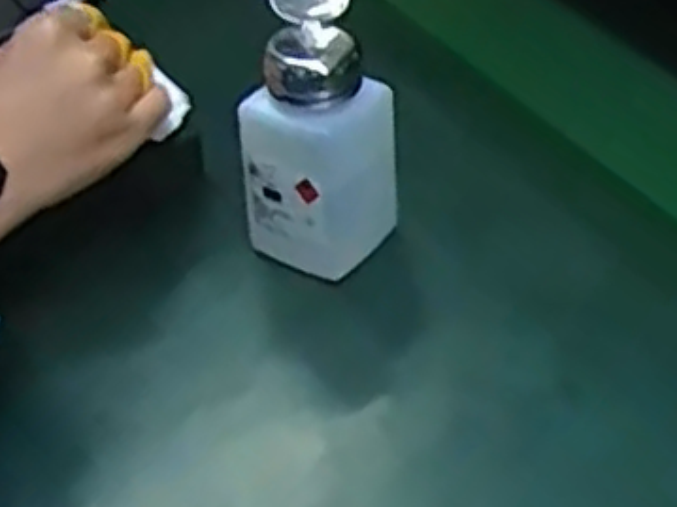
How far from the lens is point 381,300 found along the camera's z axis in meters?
0.51

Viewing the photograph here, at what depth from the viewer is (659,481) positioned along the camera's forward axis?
429mm

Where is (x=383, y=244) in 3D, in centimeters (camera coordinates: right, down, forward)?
(2.1, -0.4, 53.0)

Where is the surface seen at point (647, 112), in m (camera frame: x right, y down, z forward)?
(0.172, -0.079, 0.638)

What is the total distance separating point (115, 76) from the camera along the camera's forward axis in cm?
51.4

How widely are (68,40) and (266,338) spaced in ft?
0.50

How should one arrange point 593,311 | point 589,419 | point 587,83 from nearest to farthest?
point 589,419
point 593,311
point 587,83

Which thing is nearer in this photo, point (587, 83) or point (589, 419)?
point (589, 419)

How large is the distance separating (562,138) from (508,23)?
13.2 cm

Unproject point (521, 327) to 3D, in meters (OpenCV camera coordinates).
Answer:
(0.079, 0.032, 0.501)

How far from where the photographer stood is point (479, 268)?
20.61 inches

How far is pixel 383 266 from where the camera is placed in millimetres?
525

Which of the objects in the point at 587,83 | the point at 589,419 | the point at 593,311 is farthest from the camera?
the point at 587,83

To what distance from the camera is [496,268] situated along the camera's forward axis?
52.4 centimetres

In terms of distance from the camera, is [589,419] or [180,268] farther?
[180,268]

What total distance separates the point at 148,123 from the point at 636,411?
0.25m

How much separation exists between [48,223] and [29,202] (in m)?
0.02

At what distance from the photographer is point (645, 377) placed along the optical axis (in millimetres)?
472

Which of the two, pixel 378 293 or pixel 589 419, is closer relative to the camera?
pixel 589 419

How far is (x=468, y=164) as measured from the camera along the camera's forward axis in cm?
55.8

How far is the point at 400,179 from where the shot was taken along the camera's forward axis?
0.55m

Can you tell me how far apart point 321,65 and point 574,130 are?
16.3 cm

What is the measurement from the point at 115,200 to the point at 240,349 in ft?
0.31
